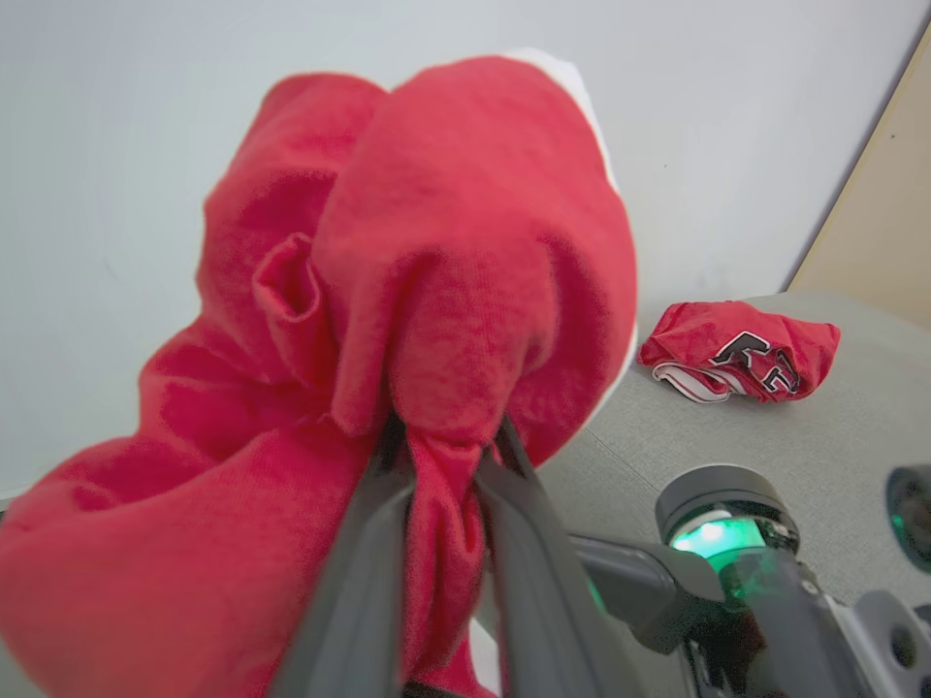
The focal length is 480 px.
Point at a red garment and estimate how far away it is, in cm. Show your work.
Location: (722, 347)
Edge pixels: (738, 301), (738, 393)
Size in the image = 393 - 301 = 92 px
Physical size ≈ 10.5 cm
Depth = focal length * physical size / size in the image = 480 * 10.5 / 92 = 54.8 cm
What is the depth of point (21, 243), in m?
0.50
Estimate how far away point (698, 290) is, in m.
1.27
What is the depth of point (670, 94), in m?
0.85
